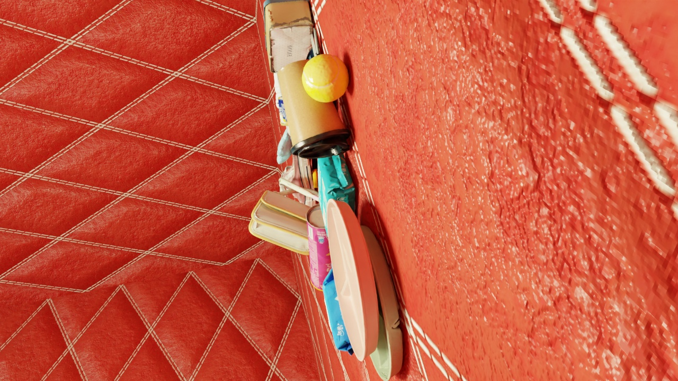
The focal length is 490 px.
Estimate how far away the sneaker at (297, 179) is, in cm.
125.8
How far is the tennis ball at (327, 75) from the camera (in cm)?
67.0
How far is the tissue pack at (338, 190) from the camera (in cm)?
80.3
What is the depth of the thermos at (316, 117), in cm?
73.2
